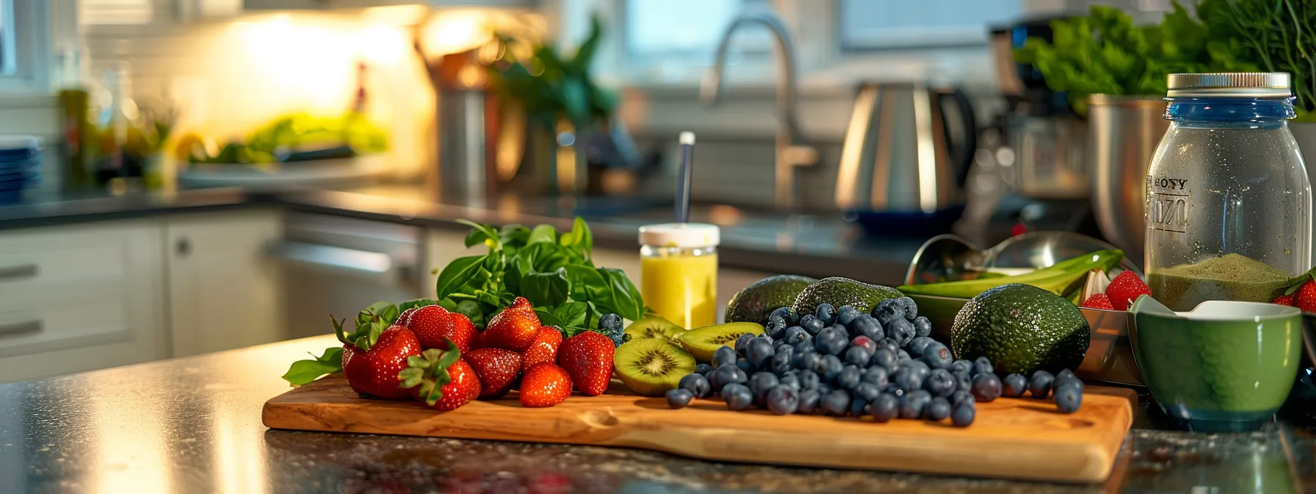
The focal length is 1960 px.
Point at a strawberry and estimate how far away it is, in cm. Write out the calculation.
Pixel: (375, 354)
Edges: (362, 311), (390, 398)
Apparent span = √((390 - 362)² + (398 - 311)²) = 91 px
Real span ≈ 5.5 cm
Distance from the camera = focal length · real span / apparent span = 1960 · 5.5 / 91 = 118.5 cm
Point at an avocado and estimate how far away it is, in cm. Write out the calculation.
Pixel: (1020, 329)
Edges: (950, 326), (1090, 336)
Apparent span = √((1090 - 950)² + (336 - 326)²) = 140 px
Real span ≈ 8.5 cm
Distance from the camera = focal length · real span / apparent span = 1960 · 8.5 / 140 = 119.0 cm
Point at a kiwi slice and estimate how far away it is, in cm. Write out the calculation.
Pixel: (714, 337)
Edges: (682, 345), (761, 326)
Apparent span = √((761 - 682)² + (345 - 326)²) = 81 px
Real span ≈ 5.2 cm
Distance from the camera = focal length · real span / apparent span = 1960 · 5.2 / 81 = 125.8 cm
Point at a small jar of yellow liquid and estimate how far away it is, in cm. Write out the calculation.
Pixel: (681, 272)
Edges: (670, 223), (691, 327)
Apparent span = √((691 - 670)² + (327 - 223)²) = 106 px
Real span ≈ 7.8 cm
Distance from the camera = focal length · real span / apparent span = 1960 · 7.8 / 106 = 144.2 cm
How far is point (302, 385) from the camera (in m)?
1.26
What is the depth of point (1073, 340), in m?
1.19
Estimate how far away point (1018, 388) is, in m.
1.17
